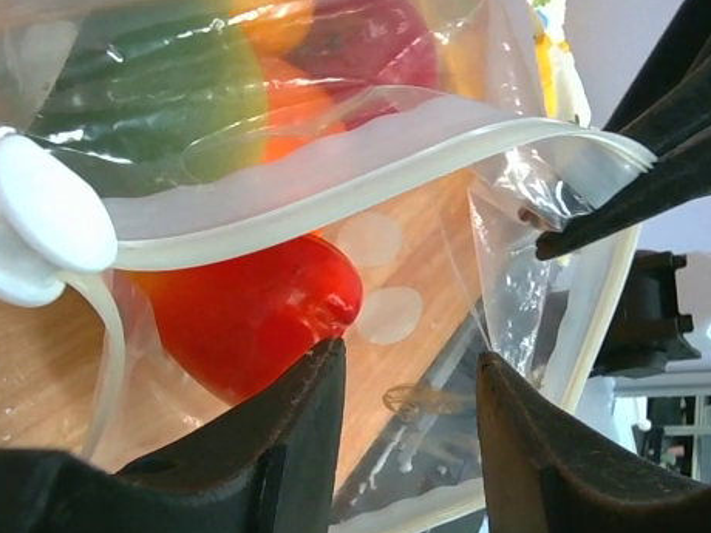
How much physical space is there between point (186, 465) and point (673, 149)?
3.63 inches

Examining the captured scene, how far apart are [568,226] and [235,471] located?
73 millimetres

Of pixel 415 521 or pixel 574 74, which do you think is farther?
pixel 574 74

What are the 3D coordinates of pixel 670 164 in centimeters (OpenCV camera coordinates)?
(5.5, -1.8, 10.0)

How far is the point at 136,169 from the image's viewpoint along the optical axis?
0.192 m

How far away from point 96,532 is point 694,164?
0.101 meters

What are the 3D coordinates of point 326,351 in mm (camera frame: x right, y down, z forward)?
(-6, 19, 137)

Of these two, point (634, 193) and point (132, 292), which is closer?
point (634, 193)

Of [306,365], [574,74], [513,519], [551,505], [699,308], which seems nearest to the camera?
[551,505]

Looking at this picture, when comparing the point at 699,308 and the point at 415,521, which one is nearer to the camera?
the point at 415,521

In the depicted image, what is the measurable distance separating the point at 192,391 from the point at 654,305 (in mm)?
334

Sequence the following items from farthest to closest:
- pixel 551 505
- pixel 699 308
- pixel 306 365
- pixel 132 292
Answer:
1. pixel 699 308
2. pixel 132 292
3. pixel 306 365
4. pixel 551 505

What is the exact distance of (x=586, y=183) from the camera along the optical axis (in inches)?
4.06

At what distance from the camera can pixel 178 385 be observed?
23.2 centimetres

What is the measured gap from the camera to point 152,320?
0.666ft

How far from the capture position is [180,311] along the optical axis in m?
0.187

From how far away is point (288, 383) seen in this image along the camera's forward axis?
4.49 inches

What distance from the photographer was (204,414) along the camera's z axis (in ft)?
0.791

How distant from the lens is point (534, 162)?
0.332 feet

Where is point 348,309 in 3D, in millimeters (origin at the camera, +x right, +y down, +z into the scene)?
(-2, 14, 193)

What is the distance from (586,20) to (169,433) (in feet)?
2.144

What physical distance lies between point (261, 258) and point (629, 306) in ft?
1.108

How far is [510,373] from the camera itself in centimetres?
12.0
